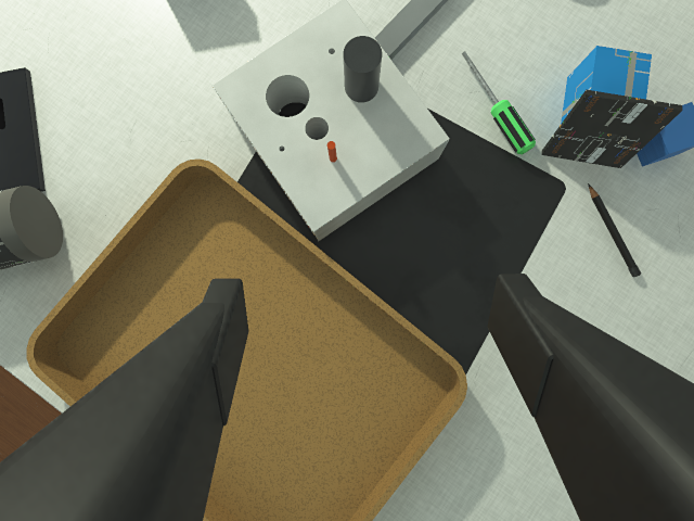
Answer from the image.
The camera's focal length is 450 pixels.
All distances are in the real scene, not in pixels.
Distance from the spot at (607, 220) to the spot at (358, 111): 26.5 cm
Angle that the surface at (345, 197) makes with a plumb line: 90°
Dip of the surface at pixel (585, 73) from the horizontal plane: 90°
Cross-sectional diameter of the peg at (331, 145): 0.7 cm
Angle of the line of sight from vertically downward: 6°
